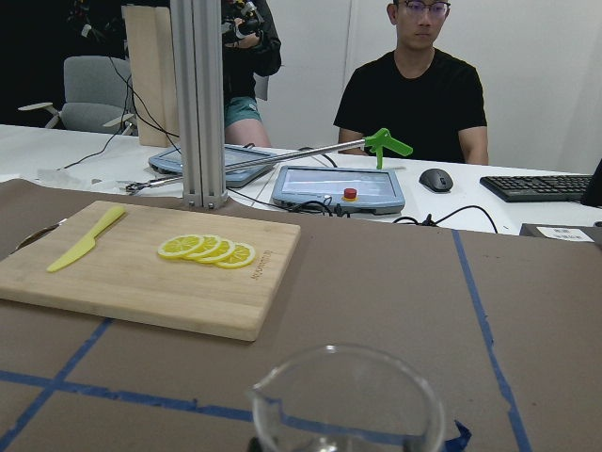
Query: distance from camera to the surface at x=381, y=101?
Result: Somewhere near 152.2 cm.
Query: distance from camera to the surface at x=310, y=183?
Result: Somewhere near 105.6 cm.
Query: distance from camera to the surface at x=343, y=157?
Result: Somewhere near 130.7 cm.
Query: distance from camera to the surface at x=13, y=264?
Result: Somewhere near 51.3 cm.
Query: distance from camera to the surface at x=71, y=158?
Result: Somewhere near 122.3 cm.
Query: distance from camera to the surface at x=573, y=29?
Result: Somewhere near 221.0 cm.
